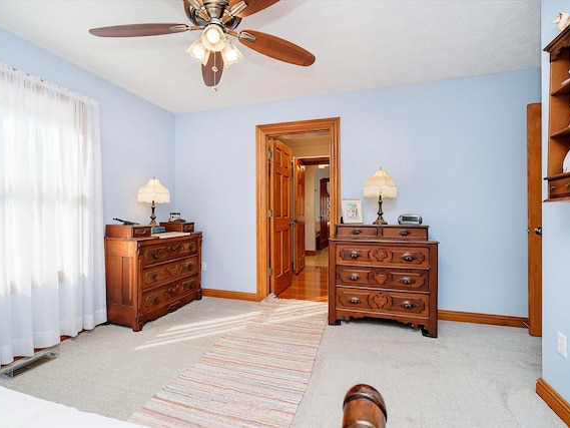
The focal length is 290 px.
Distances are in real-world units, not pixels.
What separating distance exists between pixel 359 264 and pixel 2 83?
10.6 feet

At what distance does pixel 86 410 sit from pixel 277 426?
42.5 inches

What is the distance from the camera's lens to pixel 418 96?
3.12m

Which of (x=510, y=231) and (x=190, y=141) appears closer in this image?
(x=510, y=231)

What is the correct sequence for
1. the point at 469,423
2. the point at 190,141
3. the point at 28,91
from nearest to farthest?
the point at 469,423, the point at 28,91, the point at 190,141

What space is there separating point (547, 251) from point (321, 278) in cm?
345

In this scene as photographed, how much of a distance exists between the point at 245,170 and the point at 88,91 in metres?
1.82

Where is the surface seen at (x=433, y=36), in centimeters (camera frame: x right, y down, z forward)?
(115, -138, 224)

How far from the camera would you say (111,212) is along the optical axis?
9.87 ft

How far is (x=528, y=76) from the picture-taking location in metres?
2.82

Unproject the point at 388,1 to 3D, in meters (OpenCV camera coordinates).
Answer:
(0.66, -1.36, 1.85)

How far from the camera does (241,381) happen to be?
189 centimetres

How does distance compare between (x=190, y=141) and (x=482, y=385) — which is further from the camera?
(x=190, y=141)

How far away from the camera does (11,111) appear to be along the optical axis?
2090mm

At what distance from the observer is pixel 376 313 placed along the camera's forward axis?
2.77 metres

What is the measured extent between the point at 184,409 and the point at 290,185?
3.49 metres

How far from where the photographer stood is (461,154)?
300 centimetres

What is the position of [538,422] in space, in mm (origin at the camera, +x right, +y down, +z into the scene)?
(1334, 1099, 1533)

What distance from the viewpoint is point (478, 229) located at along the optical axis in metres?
2.97

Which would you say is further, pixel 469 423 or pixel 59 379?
pixel 59 379

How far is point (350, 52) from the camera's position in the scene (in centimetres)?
246

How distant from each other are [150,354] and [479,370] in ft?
8.04

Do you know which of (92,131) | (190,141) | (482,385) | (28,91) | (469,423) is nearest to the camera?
(469,423)
